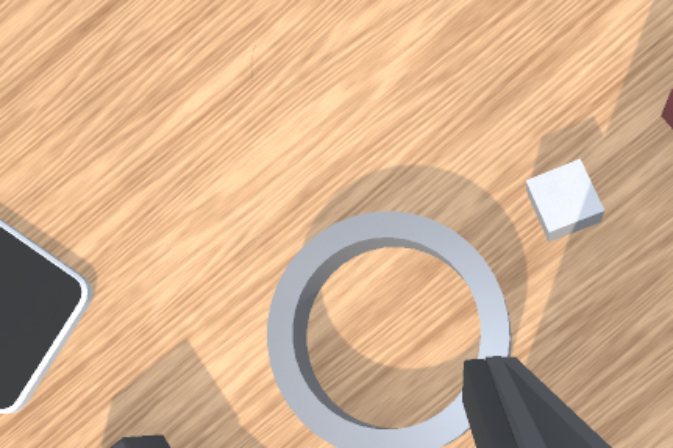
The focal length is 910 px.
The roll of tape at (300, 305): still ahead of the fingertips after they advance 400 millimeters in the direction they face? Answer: No.
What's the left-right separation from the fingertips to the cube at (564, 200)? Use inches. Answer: Right by 4.9 inches.
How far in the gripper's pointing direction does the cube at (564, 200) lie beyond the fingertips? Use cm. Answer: 25.5 centimeters.
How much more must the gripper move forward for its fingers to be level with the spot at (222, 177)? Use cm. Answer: 32.0 centimeters.
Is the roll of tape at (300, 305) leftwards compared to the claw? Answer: No.
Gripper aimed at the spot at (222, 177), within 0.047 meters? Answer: No.
